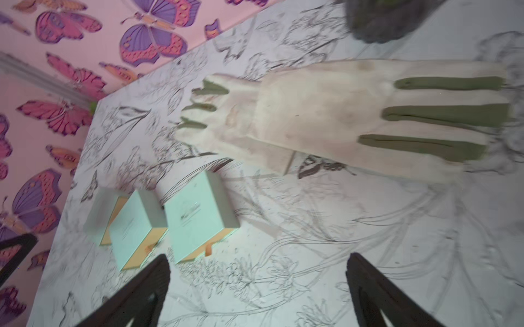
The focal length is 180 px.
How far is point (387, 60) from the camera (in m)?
0.224
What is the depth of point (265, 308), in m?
0.217
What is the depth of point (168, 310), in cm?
27.9
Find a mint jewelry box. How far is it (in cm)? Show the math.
Pixel: (202, 220)
Endpoints: (184, 186), (210, 250)
Apparent size = √((210 − 184)² + (250 − 186)²) = 69 px
Real size ≈ 9.6 cm
Depth = focal length × real size ÷ apparent size = 180 × 9.6 ÷ 69 = 25.0 cm
